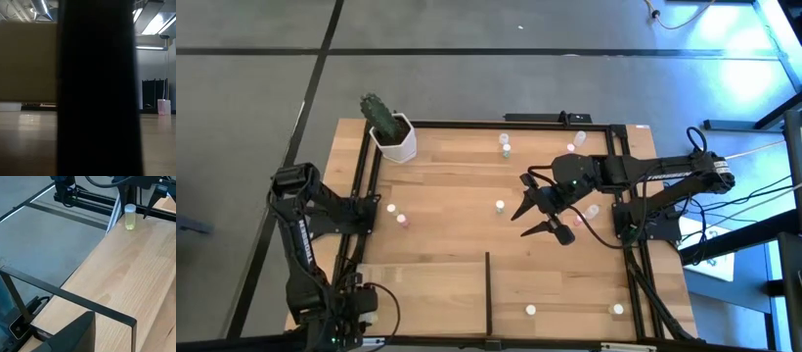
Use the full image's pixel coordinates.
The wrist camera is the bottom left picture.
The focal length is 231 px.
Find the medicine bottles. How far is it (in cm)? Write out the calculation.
Position in the image: (131, 216)
Opposite edges: (129, 204), (129, 229)
Size in the image = 229 − 204 = 25 px
Physical size ≈ 6.3 cm
Depth = focal length × physical size ÷ size in the image = 231 × 6.3 ÷ 25 = 58.2 cm
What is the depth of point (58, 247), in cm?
197.8
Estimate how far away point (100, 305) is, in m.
0.266
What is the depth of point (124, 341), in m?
0.382
